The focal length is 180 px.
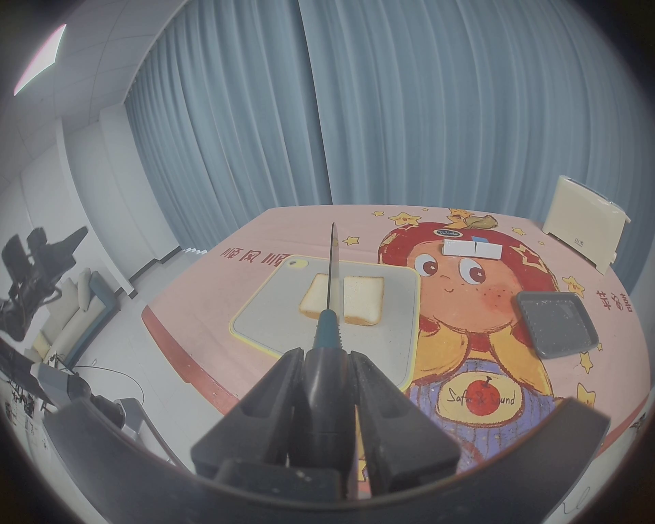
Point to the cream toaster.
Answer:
(585, 221)

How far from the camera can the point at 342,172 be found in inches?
37.86

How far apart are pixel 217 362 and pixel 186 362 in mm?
61

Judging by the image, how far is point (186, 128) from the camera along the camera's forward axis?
1117mm

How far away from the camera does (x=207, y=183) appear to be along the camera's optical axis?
145.2 centimetres

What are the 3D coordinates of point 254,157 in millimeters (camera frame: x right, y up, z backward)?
(-550, 791, -1155)

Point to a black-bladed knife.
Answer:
(333, 266)

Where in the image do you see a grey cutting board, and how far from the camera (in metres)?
(273, 321), 0.240 metres

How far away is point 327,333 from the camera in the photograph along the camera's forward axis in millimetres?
80

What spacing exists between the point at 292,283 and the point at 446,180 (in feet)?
3.085

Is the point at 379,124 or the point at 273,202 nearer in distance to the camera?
the point at 379,124

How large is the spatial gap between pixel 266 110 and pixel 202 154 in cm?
84.7

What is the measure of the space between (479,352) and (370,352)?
130 mm

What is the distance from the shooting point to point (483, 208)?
2.481 ft

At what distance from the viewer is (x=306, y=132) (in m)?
0.858

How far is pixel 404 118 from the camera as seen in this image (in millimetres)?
667

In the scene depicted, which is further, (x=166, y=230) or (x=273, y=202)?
(x=166, y=230)

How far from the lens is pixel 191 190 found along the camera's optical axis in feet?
5.261

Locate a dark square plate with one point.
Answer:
[555, 322]

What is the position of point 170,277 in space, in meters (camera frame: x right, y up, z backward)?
(-2.249, -0.215, -2.021)

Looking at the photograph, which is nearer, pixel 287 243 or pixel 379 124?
pixel 287 243
